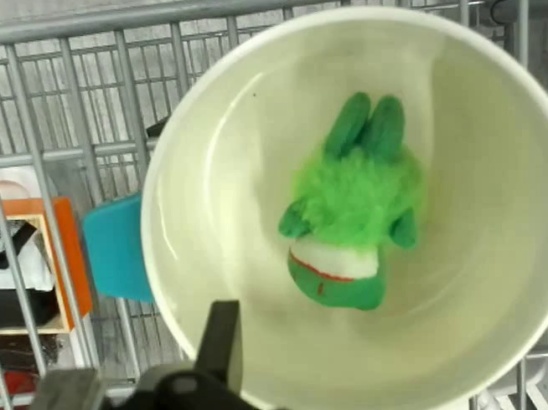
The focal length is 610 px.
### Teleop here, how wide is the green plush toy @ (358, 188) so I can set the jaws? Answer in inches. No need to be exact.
~2 inches

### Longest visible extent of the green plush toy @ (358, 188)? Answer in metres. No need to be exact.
~0.07 metres

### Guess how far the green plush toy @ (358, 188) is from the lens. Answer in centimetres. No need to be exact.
~20 centimetres

